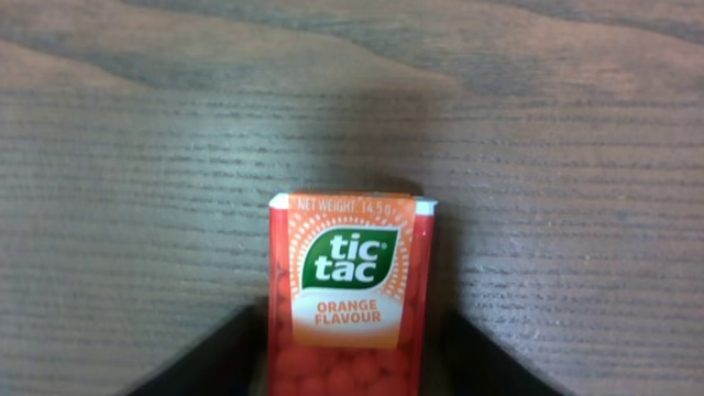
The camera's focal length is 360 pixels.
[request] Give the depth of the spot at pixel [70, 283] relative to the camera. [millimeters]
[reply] ~100 mm
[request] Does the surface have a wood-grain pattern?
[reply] Yes, it does.
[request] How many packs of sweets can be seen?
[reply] There is one pack of sweets.
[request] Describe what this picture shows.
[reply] A small orange pack of Tic Tac sweets lies on a brown wood-grain surface, with the blurry dark tips of a gripper at the bottom edge.
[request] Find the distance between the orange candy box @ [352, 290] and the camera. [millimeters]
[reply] ~80 mm
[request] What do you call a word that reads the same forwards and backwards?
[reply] It is called a palindrome.
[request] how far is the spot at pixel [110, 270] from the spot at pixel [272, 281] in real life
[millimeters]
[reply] ~53 mm
